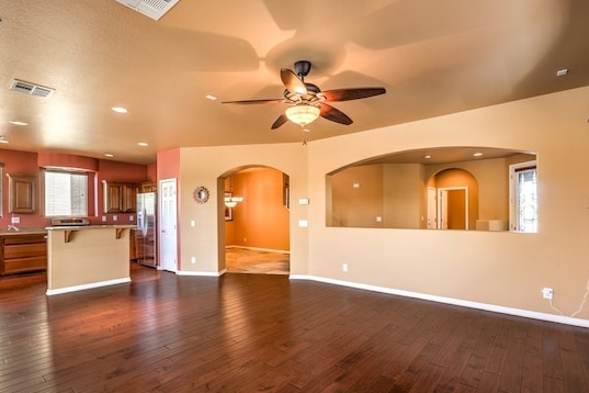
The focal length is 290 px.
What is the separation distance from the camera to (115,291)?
493 cm

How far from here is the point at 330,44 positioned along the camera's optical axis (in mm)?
2477

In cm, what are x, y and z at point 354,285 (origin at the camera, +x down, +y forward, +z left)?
(162, 523, -107)

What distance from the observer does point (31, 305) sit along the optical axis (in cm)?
411

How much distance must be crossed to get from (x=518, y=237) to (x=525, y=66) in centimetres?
210

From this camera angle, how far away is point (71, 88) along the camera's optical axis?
10.5 feet

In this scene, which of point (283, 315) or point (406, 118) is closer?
point (283, 315)

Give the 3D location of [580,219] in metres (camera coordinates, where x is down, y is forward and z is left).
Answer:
(0.27, 3.50, -3.29)

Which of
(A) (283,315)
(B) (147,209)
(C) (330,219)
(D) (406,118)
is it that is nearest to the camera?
(A) (283,315)

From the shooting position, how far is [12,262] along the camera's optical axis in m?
5.83

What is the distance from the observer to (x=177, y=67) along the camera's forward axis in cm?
280

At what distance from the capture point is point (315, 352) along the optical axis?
9.14 feet

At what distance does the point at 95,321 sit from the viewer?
3.56 metres

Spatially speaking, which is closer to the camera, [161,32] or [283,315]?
[161,32]

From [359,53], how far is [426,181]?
6919mm

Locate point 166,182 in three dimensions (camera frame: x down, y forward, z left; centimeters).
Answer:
(-30, 671, 299)

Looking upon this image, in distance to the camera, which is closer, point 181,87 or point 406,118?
point 181,87

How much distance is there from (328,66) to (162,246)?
5860mm

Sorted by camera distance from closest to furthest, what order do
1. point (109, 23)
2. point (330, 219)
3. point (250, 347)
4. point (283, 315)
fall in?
point (109, 23) → point (250, 347) → point (283, 315) → point (330, 219)

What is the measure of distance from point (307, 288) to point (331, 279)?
60 cm

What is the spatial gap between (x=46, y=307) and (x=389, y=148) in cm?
574

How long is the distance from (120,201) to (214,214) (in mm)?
3499

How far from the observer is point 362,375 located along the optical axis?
2.40 m
